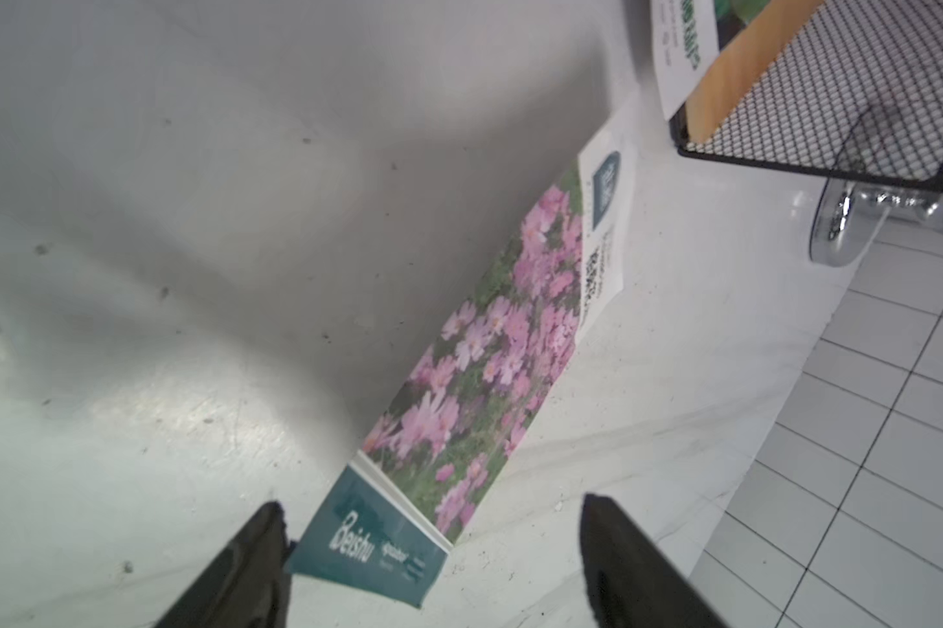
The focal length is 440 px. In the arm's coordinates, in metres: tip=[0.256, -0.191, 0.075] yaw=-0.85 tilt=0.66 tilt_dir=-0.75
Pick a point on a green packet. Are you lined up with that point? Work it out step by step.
Green packet: pixel (419, 487)
Where the gripper would land, going straight down: (304, 378)
Error right in the image ≈ 0.027 m
Error up in the image ≈ -0.039 m
Image right, in the arm's axes = (cos(yaw), sin(yaw)) = (cos(-0.85), sin(-0.85)) = (0.660, -0.751)
Image up, in the arm's axes = (-sin(yaw), cos(yaw)) = (0.751, 0.660)
Move = error right × image right + error up × image up = 0.027 × (0.660, -0.751) + (-0.039) × (0.751, 0.660) = (-0.011, -0.046) m
Goal = tip + move = (0.256, -0.191) + (-0.011, -0.046) = (0.245, -0.237) m
Length of the move = √((-0.011)² + (-0.046)²) = 0.047 m
Lined up (within 0.02 m)? 0.047 ≥ 0.02, so no
